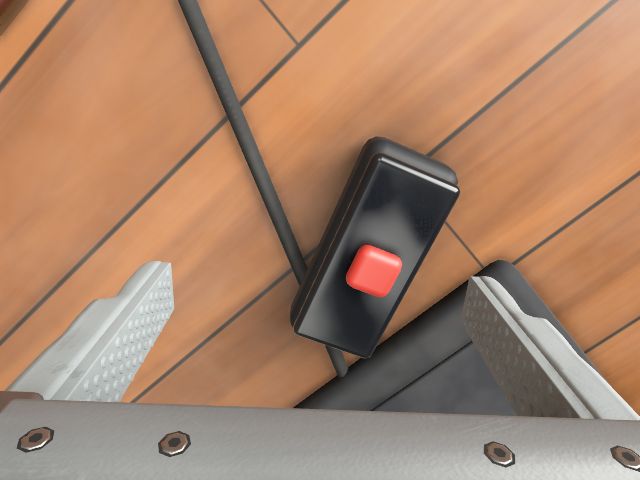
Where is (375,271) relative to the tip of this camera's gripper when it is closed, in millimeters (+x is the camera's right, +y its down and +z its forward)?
(25, -6, 30)

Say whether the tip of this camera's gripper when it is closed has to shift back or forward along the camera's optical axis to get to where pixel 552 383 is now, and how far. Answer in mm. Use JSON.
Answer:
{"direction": "back", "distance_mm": 58}

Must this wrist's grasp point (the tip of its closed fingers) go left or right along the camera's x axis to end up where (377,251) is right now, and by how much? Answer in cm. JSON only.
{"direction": "right", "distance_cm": 2.6}

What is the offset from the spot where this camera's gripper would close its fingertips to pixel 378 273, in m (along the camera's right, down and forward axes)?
(0.026, -0.005, 0.030)

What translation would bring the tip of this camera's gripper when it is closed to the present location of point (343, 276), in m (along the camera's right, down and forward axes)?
(0.011, -0.003, 0.040)

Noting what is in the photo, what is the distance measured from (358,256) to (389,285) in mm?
20

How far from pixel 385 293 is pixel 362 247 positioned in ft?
0.08

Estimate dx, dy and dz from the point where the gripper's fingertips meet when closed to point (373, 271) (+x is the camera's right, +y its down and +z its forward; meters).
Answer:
(0.024, -0.006, 0.030)

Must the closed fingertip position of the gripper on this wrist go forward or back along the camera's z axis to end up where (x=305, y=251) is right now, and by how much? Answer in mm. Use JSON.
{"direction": "forward", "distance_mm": 70}

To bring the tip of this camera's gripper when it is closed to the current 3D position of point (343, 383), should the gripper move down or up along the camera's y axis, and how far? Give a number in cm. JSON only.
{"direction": "down", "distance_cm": 6.5}

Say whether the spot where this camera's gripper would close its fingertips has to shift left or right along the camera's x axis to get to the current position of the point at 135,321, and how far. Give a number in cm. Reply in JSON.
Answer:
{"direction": "left", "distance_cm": 5.4}

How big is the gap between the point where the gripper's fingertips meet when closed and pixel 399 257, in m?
0.05

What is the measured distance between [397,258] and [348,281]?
0.081ft

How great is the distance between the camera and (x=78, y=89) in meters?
0.20

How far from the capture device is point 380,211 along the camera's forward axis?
192 millimetres

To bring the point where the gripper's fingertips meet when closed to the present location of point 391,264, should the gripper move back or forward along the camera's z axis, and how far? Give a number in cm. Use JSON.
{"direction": "forward", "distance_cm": 2.9}

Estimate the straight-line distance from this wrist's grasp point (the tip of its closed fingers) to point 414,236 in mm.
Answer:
59

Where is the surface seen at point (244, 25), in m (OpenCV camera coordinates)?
(-0.034, -0.096, 0.192)

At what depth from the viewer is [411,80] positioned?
0.20 meters

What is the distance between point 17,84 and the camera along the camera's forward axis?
200 mm
